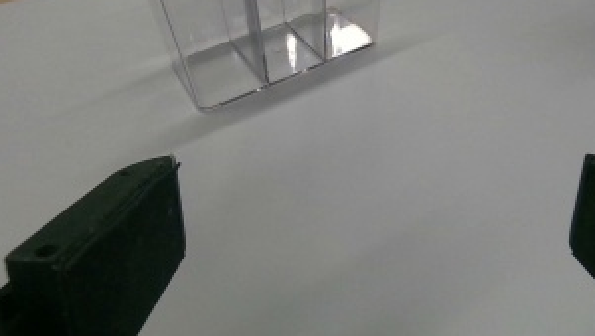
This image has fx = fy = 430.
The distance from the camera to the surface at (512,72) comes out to 0.259 metres.
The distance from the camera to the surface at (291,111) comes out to 0.250 metres.
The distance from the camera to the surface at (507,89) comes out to 0.250 metres.
